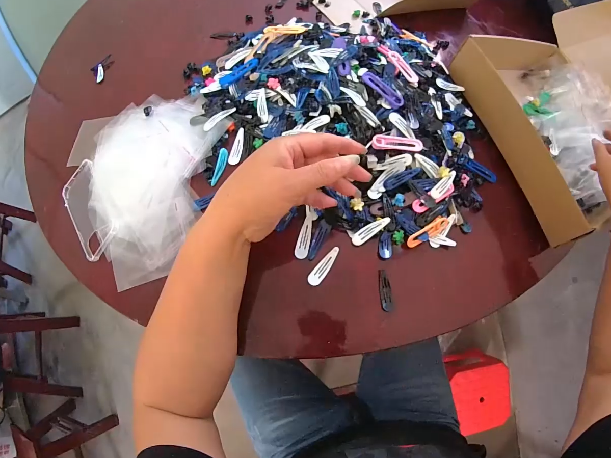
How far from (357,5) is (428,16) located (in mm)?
198

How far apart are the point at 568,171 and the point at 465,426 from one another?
0.97 metres

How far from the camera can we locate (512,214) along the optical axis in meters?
0.37

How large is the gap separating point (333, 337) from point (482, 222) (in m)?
0.24

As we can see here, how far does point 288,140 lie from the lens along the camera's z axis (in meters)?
0.26

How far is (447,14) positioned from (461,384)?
1.02 meters

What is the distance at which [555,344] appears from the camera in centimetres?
75.2

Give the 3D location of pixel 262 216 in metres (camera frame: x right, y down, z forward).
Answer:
(-0.034, -0.009, 0.246)

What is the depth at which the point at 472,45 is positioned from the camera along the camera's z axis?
13.40 inches

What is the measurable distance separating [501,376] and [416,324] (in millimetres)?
781

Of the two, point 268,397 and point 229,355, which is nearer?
point 229,355

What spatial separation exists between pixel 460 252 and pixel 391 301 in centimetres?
10.9

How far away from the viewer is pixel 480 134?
382mm

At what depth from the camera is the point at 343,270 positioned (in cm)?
33.1

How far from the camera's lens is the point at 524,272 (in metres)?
0.34

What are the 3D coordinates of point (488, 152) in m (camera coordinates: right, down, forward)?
(0.254, -0.112, 0.379)

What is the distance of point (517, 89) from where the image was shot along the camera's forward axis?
0.44m

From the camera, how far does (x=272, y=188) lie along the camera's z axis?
23.6 cm

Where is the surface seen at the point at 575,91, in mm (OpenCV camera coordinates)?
(445, -251, 350)
